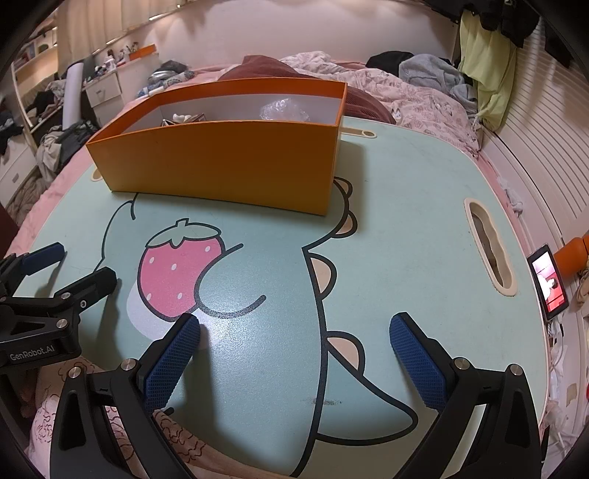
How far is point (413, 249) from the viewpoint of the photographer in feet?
0.463

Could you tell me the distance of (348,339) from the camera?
0.109 m

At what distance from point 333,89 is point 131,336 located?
260mm

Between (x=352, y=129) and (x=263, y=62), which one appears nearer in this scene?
(x=352, y=129)

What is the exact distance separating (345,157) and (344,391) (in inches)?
7.69

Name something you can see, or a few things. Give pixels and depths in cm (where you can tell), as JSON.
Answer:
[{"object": "lit phone", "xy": [549, 282]}, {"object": "flowered quilt", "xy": [416, 100], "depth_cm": 57.0}]

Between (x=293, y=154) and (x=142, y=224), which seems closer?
(x=293, y=154)

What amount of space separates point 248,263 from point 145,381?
91mm

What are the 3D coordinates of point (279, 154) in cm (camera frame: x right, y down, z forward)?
(-0.9, -5.5, 12.1)

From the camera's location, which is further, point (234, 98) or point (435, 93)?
point (435, 93)

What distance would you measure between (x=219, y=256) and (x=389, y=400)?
12.9cm

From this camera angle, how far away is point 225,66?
101.3cm

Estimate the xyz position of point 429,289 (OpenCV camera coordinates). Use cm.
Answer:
(8.5, 2.4, 12.4)

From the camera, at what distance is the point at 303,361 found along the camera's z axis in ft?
0.336

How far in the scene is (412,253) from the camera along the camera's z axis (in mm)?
140

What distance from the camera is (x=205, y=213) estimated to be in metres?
0.161

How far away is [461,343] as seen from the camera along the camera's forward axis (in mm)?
101

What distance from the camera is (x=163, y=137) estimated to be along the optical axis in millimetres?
121
